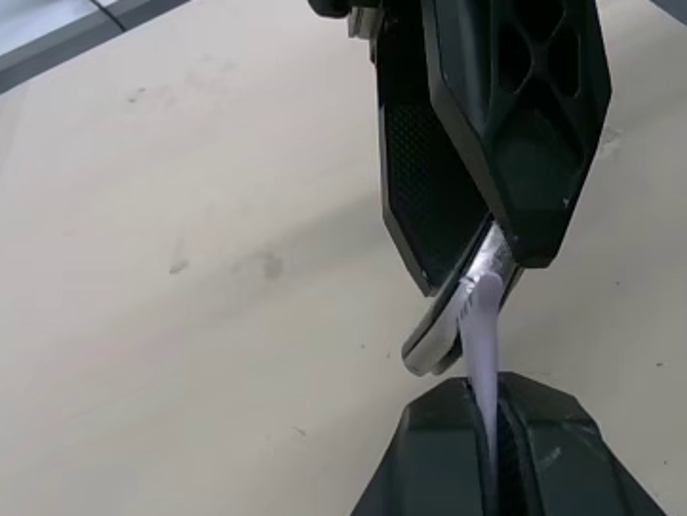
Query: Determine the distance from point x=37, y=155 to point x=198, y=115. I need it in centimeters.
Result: It's about 14.2 centimeters.
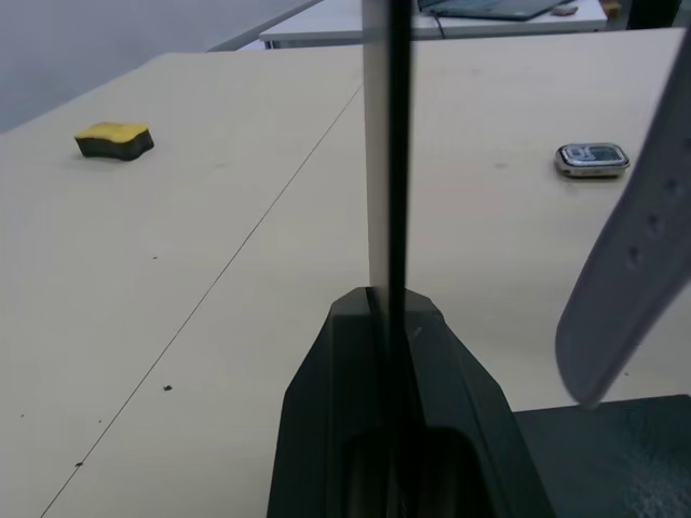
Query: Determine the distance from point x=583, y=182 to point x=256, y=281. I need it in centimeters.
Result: It's about 23.4 centimeters.
